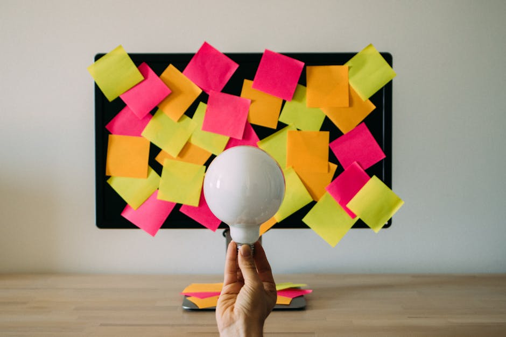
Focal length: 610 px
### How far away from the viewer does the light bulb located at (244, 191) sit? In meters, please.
0.787 m

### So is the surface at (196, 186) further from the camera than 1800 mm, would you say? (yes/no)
no

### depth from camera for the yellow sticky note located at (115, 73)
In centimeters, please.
108.5 cm

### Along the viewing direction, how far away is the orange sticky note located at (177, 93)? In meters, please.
1.082 m

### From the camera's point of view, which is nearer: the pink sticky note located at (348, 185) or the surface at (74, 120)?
the pink sticky note located at (348, 185)

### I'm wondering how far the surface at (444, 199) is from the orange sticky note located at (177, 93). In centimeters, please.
61.5 cm

